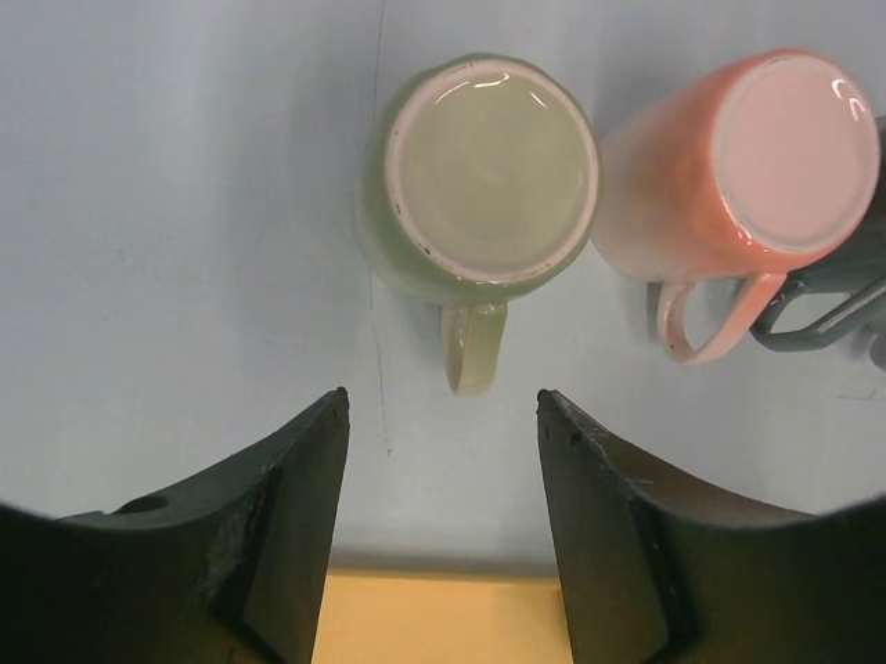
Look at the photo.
Q1. How far past the fingertips, in the pointing direction, is the mug at 481,180?
A1. 2.6 inches

Q2. What lateral correction lines the TCP up with the mug at 481,180?
A2. Right 0.5 inches

